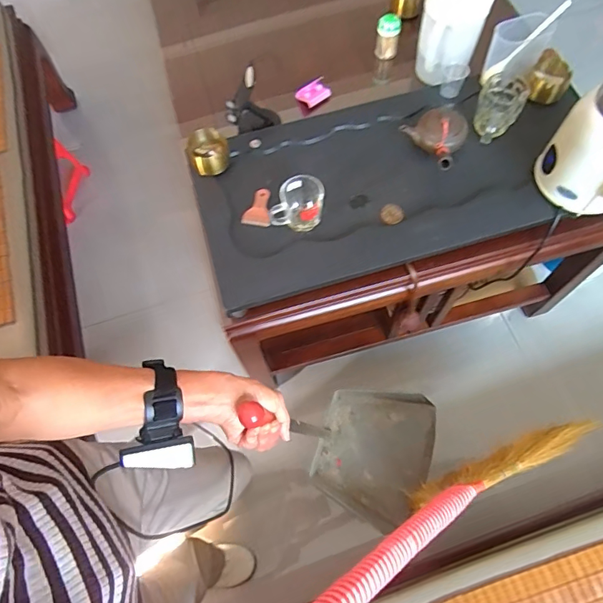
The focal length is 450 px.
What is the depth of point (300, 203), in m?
0.77
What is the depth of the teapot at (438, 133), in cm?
85.1
